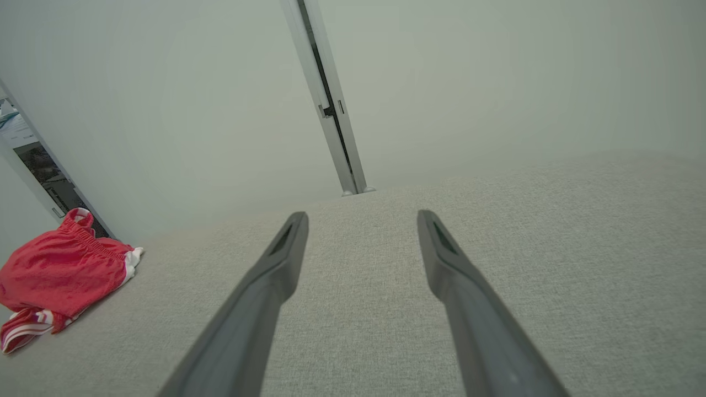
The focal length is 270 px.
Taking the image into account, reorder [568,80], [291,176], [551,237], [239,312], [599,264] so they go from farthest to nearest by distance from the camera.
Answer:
[291,176], [568,80], [551,237], [599,264], [239,312]

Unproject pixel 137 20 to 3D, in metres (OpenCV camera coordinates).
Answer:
(-0.564, -0.461, 0.683)

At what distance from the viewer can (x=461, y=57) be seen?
0.632 meters

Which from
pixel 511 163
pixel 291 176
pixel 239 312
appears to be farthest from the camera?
pixel 291 176

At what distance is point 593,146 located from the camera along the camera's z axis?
0.680 metres

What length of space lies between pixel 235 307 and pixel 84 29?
3.522ft

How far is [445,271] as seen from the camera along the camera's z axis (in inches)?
3.24

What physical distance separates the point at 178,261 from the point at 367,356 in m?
0.376

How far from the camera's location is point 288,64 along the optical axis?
69.2 centimetres

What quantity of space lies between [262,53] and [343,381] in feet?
2.398

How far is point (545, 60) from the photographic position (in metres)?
0.613

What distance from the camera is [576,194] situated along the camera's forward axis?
0.333 meters

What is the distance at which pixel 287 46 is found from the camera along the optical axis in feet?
2.203

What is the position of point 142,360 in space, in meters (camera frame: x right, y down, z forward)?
(-0.227, 0.176, 0.282)

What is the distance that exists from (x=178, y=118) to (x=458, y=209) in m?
0.824

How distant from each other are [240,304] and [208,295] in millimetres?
333

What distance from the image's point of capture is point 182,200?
3.071 feet

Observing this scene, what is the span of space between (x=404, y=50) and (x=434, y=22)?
0.085 m

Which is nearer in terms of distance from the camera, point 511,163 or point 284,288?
point 284,288

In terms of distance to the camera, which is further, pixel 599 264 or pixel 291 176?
pixel 291 176

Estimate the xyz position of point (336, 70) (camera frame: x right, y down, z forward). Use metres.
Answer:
(-0.041, -0.317, 0.684)

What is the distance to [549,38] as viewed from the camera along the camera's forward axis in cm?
59.2
